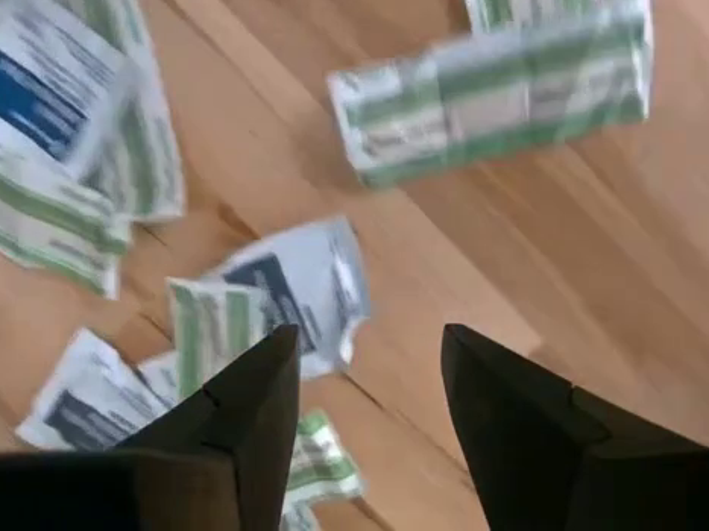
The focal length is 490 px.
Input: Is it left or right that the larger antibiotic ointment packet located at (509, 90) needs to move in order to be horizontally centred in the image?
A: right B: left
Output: B
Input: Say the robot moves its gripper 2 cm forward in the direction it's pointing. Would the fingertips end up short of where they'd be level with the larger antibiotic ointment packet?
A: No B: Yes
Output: B
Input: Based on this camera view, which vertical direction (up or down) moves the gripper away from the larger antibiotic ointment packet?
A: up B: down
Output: B
